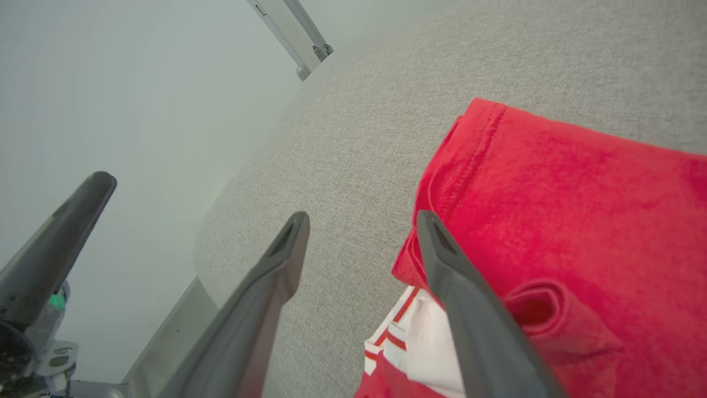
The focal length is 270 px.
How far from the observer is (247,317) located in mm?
66

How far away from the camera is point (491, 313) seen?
0.065m

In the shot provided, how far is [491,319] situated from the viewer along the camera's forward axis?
0.064 m

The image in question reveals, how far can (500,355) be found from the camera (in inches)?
2.28

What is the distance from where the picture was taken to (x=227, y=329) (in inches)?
2.47

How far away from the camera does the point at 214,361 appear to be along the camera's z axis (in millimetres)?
57
